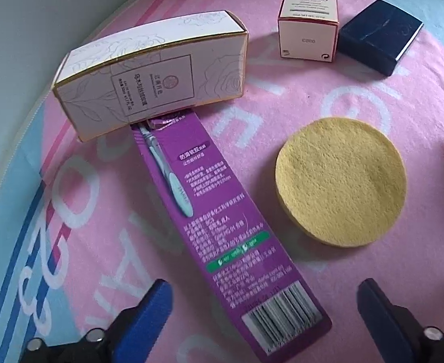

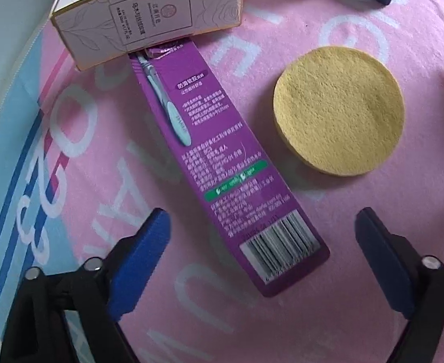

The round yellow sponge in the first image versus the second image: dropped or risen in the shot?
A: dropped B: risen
A
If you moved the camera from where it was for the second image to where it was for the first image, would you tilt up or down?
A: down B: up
B
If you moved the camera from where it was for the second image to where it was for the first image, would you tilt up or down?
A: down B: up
B
